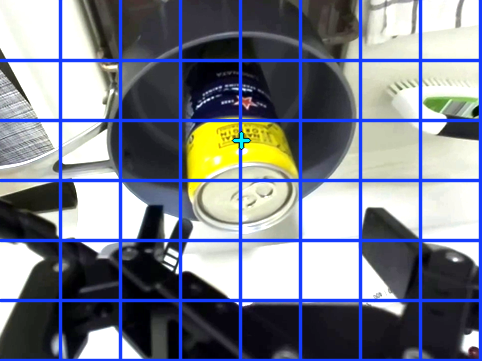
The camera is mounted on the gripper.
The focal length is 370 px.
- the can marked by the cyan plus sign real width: 52 millimetres.
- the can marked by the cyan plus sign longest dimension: 101 millimetres.
